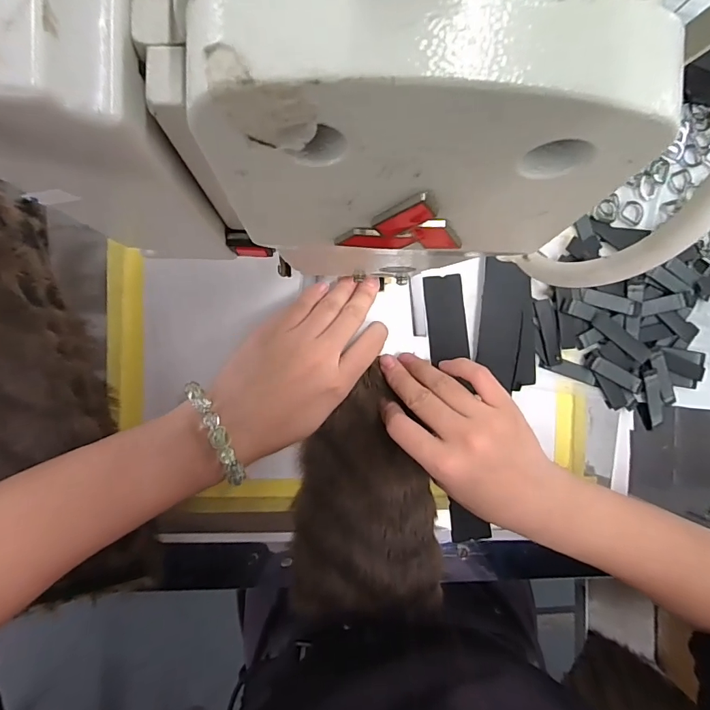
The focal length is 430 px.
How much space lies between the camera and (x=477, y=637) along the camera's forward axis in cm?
38.3

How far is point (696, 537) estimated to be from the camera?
0.981 ft

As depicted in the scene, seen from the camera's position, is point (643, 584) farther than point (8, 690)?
No

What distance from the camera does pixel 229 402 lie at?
25.1 centimetres

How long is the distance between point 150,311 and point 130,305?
0.048 feet

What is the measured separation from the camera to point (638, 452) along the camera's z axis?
35.1cm

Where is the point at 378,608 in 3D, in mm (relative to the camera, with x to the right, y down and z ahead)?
(17, 184, 315)

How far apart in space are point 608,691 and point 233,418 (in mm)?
732

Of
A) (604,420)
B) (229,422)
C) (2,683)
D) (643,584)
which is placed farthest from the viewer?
(2,683)

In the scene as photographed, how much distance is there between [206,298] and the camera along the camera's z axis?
0.318m

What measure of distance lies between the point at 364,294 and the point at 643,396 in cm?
23.6

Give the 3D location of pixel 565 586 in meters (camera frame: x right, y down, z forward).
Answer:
(0.330, 0.362, 0.680)

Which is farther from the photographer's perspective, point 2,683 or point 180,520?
point 2,683

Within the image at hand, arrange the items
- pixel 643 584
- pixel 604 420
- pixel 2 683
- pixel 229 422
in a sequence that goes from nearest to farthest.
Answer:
1. pixel 229 422
2. pixel 643 584
3. pixel 604 420
4. pixel 2 683

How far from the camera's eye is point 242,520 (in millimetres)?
319

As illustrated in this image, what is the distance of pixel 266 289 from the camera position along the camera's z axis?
1.052 feet

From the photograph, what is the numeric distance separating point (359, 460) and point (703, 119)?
0.380 metres

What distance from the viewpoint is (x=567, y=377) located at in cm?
34.2

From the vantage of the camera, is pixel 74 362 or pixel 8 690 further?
pixel 8 690

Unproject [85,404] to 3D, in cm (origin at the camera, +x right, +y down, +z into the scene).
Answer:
(-17.7, 3.2, 28.5)

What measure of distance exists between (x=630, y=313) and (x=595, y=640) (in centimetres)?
56.9

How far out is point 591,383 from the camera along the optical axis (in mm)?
340

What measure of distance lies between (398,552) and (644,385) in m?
0.229
